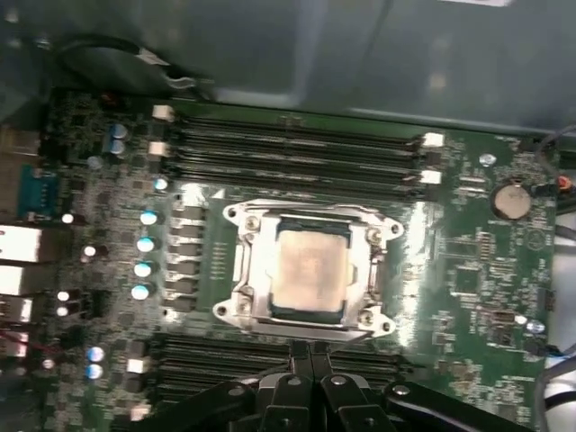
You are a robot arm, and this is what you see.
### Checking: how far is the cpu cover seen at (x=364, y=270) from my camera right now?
7.8 inches.

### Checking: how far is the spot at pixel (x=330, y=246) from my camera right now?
7.8 inches.

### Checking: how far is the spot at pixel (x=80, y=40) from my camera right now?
5.8 inches.

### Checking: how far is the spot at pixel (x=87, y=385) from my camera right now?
7.8 inches.

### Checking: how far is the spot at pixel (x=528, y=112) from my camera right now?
7.2 inches.

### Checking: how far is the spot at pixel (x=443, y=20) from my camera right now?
4.6 inches.

